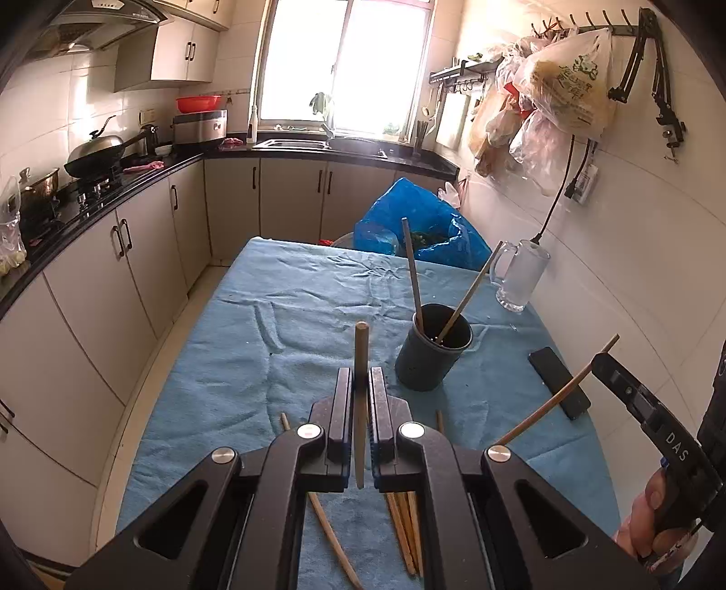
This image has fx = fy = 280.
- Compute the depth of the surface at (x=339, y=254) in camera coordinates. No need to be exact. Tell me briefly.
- Close to 0.62 m.
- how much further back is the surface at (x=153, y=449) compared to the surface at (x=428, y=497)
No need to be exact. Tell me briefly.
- 0.17 m more distance.
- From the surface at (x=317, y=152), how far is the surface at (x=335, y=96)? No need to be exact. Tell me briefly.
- Roughly 0.74 m.
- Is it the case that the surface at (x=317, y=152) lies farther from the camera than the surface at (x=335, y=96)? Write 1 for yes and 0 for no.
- 0
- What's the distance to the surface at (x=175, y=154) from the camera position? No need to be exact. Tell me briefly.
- About 1.17 m from the camera.
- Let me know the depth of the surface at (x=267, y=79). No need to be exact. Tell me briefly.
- About 1.45 m from the camera.
